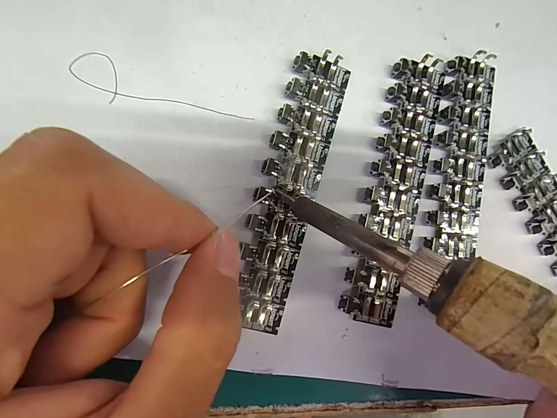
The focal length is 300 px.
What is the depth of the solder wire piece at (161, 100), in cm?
11.4
